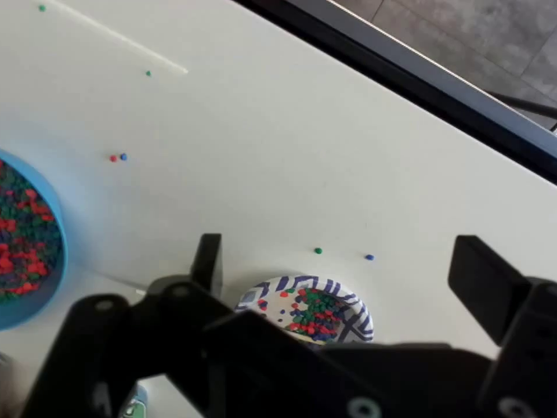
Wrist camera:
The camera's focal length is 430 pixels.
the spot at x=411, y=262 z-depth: 43 centimetres
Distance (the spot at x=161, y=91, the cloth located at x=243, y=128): no cloth in this image
